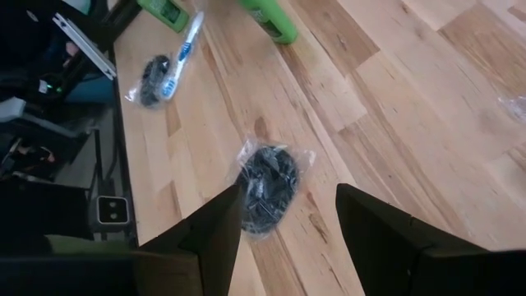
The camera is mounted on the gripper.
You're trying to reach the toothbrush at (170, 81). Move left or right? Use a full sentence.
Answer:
Relative to the end effector, the toothbrush at (170, 81) falls on the left.
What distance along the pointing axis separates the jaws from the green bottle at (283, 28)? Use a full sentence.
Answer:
Projected onto the approach axis, the distance from the fingertips to the green bottle at (283, 28) comes to 240mm.
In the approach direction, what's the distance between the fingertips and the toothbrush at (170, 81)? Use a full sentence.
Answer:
Measured along the approach axis, the fingertips are short of the toothbrush at (170, 81) by 337mm.
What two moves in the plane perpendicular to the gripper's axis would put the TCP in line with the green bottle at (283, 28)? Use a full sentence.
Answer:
In gripper coordinates, pointing the fingers straight at the green bottle at (283, 28) calls for a shift of 7mm to the right and 77mm up.
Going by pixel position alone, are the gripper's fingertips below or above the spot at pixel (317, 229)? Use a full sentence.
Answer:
In the picture, the gripper's fingertips are above the spot at pixel (317, 229).
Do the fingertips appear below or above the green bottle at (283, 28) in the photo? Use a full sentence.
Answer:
The fingertips appear below the green bottle at (283, 28) in the photo.
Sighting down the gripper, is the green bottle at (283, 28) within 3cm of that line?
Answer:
no
